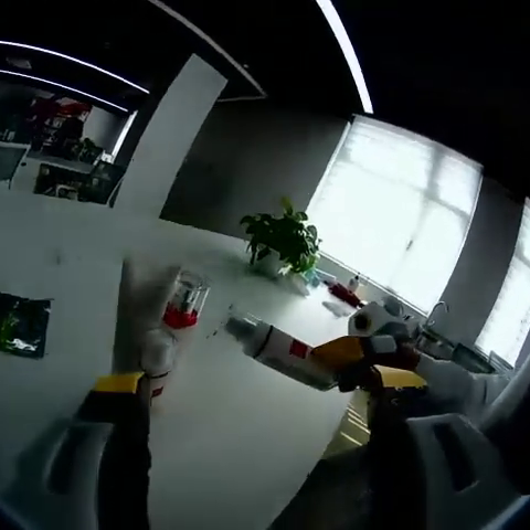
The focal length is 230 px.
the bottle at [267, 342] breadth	3.2 cm.
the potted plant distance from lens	103.4 cm.
